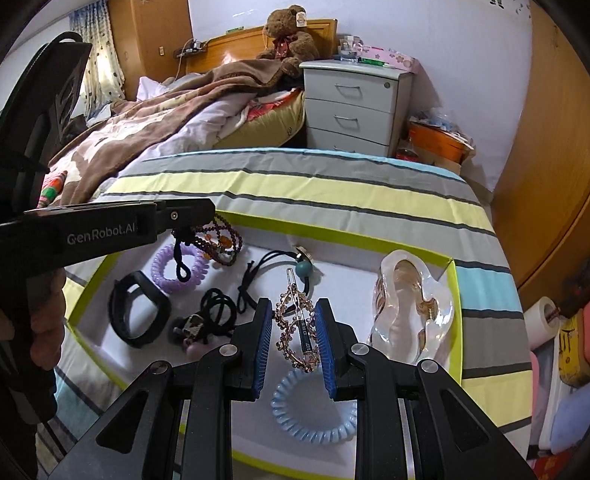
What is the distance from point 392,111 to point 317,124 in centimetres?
34.1

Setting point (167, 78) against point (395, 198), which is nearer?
point (395, 198)

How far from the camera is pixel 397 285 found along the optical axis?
5.13 inches

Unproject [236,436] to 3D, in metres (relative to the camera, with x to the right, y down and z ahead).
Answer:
(-0.035, 0.117, 0.098)

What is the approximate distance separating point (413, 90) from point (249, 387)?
1330mm

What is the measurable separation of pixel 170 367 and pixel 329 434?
9.7 centimetres

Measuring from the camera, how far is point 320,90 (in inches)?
31.28

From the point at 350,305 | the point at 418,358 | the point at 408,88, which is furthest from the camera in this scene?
the point at 408,88

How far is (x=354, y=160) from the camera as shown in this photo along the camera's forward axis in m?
0.292

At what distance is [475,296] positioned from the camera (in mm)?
150

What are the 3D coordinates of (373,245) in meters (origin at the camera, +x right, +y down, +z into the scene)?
(0.056, 0.003, 0.158)

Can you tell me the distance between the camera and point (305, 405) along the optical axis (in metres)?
0.110

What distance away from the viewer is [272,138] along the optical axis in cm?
85.7

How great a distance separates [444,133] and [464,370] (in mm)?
1104

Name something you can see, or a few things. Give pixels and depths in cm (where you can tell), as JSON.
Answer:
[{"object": "dark beaded bracelet", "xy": [218, 241]}, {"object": "shallow green-rimmed white box", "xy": [330, 236], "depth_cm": 16.6}, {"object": "gold rhinestone hair clip", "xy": [297, 330]}]

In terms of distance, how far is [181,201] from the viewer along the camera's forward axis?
132 mm

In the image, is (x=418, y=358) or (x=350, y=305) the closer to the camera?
(x=418, y=358)

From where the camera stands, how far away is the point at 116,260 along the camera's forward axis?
0.548ft
